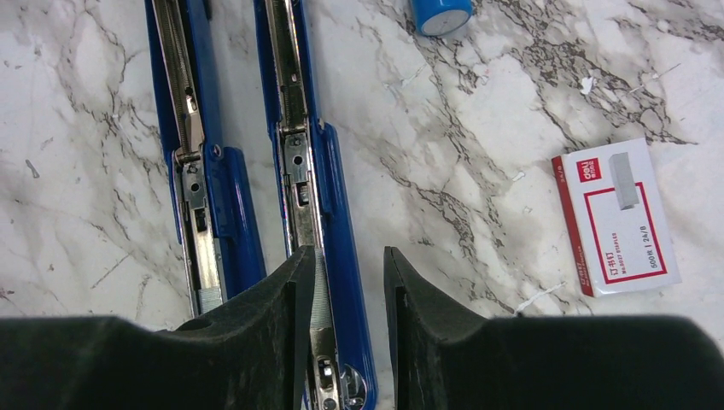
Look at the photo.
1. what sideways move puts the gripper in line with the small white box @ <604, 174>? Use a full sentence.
Taken left-right from the claw, the small white box @ <604, 174> is located 11.7 cm to the right.
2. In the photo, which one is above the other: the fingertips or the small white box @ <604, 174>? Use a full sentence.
The small white box @ <604, 174> appears above the fingertips in the photo.
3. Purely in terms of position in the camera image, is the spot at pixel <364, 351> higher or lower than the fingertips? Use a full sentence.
The spot at pixel <364, 351> is lower in the camera image.
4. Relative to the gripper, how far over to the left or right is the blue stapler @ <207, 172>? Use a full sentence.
To be in line with the blue stapler @ <207, 172>, the fingertips should slide 6.7 cm to the left.
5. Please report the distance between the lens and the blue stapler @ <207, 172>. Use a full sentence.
Looking through the camera, the blue stapler @ <207, 172> is about 16.9 cm away.
